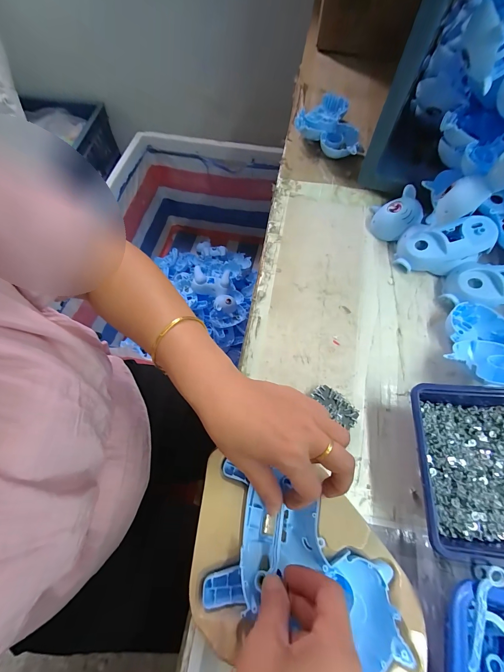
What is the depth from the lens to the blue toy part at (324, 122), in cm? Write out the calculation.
Edge pixels: (325, 93), (347, 157)
Physical size across the view ≈ 11.6 cm
Apparent size = √((347 - 325)² + (157 - 93)²) = 68 px
Focal length ≈ 290 px
Depth = focal length · physical size / apparent size = 290 · 11.6 / 68 = 49.5 cm
